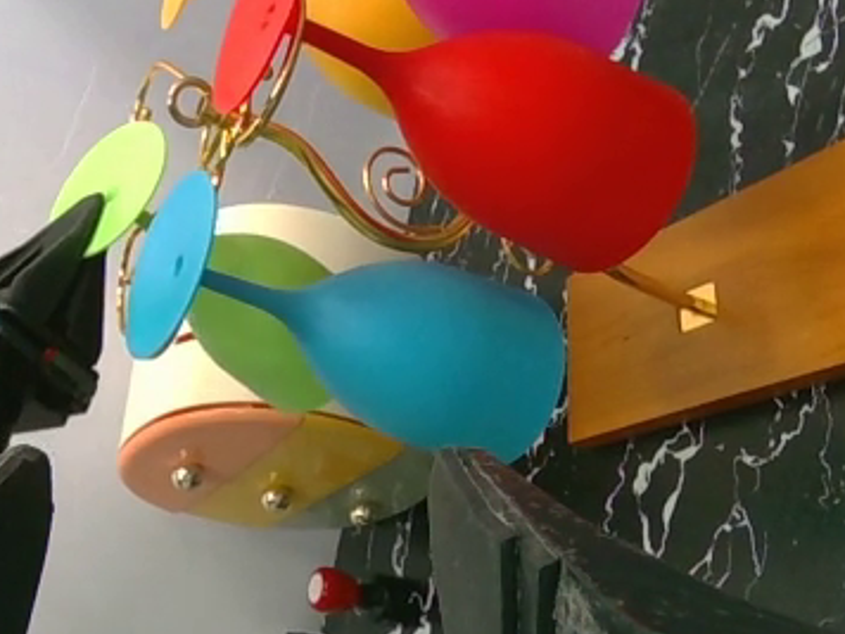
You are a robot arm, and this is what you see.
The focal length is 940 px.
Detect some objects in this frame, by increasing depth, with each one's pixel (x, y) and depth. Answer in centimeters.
- blue wine glass: [430, 357], 36.5 cm
- dark bottle: [402, 601], 75.1 cm

